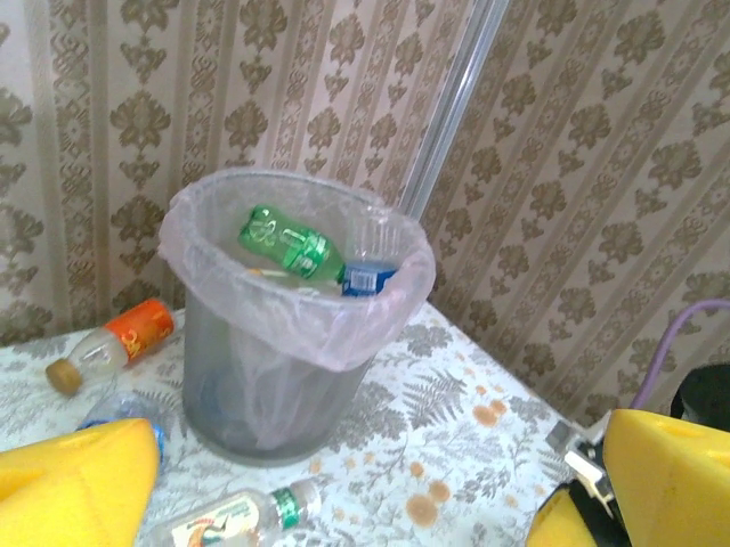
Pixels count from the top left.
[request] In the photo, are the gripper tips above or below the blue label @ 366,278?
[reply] In the photo, the gripper tips are below the blue label @ 366,278.
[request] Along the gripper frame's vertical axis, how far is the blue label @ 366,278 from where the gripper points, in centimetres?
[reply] Shift 14.7 cm down.
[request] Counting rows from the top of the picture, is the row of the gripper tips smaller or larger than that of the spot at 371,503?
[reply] The row number is smaller for the gripper tips.
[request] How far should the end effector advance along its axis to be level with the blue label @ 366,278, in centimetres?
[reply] 37.1 cm in the pointing direction.
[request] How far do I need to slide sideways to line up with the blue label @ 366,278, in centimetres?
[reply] Around 0.6 cm to the left.
